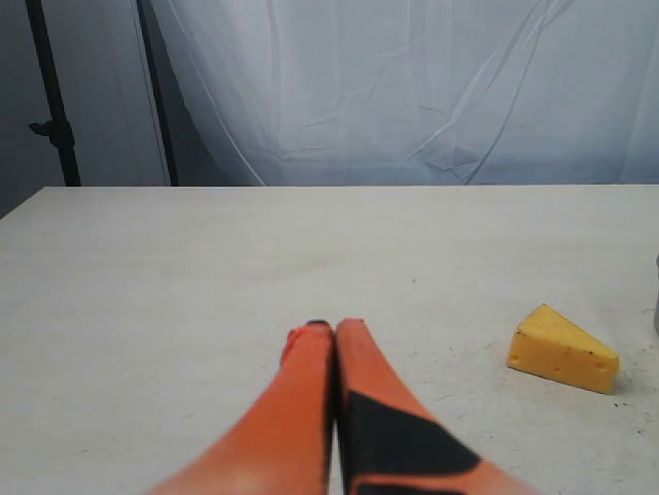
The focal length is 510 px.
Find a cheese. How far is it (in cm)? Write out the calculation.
Position in the image: (550, 348)
Edge pixels: (558, 381), (574, 323)
Apparent size = √((574 − 558)² + (381 − 323)²) = 60 px
True size ≈ 4.3 cm
Depth = focal length × true size / apparent size = 510 × 4.3 / 60 = 36.5 cm
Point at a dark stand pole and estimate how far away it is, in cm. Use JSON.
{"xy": [56, 129], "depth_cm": 72.0}
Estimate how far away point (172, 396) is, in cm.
35.7
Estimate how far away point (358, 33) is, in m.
0.646
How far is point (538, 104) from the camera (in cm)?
67.9
